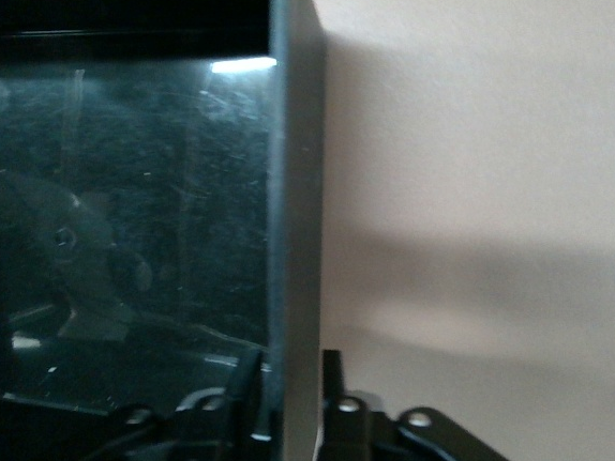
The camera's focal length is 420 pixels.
[request] Which one is more in the foreground, the spot at pixel (94, 221) or the spot at pixel (527, 103)?
[reply] spot at pixel (527, 103)
[request] Which one is more in the foreground, the spot at pixel (408, 146) or the spot at pixel (19, 281)?
[reply] spot at pixel (408, 146)
[request] How far from the camera would you say the spot at pixel (443, 186) is? (in inches) Roughly is fine. Number only.
[reply] 8
[request] Estimate how far the spot at pixel (94, 221) lies from the spot at pixel (164, 75) in the physical scene. (in inches) Roughly is fine. Number only.
[reply] 4
[request] Guess how far the spot at pixel (519, 289) is from the lens. (in inches) Roughly is fine. Number only.
[reply] 8
[request] Is it more than 4 inches from the camera to the spot at pixel (164, 75)?
[reply] Yes
[request] what is distance between the spot at pixel (519, 289) and the spot at pixel (19, 281)
(in inches) Roughly is fine. Number only.
[reply] 12
